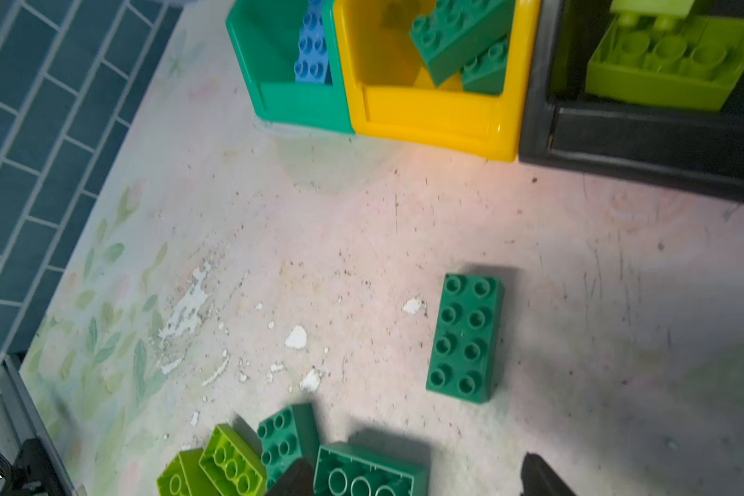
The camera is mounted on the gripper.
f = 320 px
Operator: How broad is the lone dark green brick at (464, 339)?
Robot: ~3.3 centimeters
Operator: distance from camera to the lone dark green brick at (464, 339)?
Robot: ~17.2 centimeters
